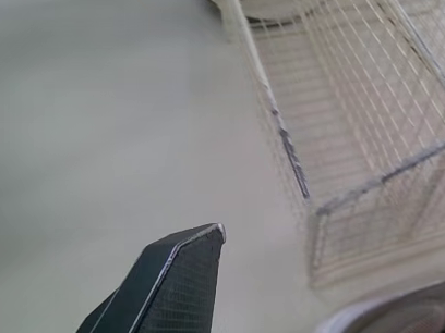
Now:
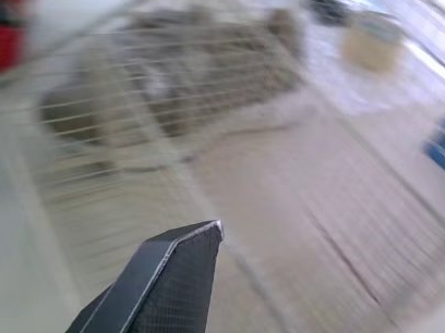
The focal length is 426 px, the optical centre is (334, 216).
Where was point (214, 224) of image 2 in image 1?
on the gripper
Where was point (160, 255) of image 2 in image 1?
on the gripper
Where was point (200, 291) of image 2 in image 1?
on the gripper
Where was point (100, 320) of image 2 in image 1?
on the gripper
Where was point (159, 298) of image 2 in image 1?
on the gripper
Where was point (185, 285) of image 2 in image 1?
on the gripper
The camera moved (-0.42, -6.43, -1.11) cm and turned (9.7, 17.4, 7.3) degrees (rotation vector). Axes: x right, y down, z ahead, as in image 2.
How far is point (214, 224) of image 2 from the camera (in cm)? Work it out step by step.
In image 1: it moves with the camera, so can't triangulate
Estimated depth ~ 10.4 cm
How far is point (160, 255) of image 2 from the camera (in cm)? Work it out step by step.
In image 1: it moves with the camera, so can't triangulate
Estimated depth ~ 7.5 cm
